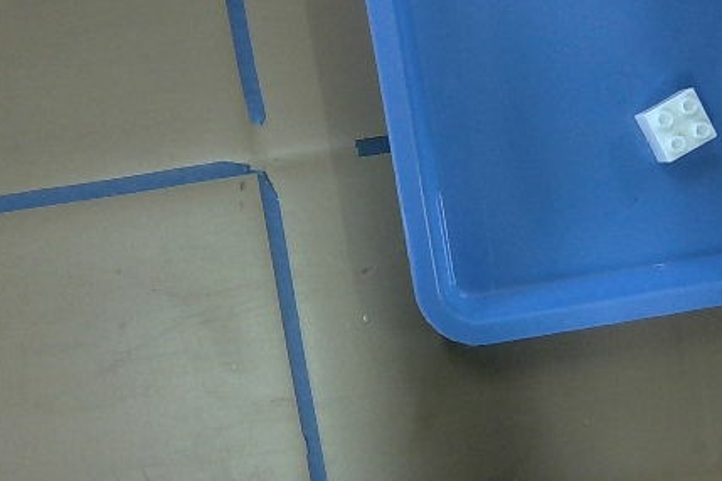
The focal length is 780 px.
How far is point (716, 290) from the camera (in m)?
0.452
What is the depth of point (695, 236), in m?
0.478
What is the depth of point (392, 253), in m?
0.474
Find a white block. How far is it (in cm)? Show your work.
Pixel: (675, 128)
Edge pixels: (648, 141), (705, 110)
Span in pixels = sqrt((705 - 648)**2 + (141 - 110)**2) = 65 px
Actual span ~ 3.6 cm
Depth = focal length * actual span / span in pixels = 780 * 3.6 / 65 = 43.2 cm
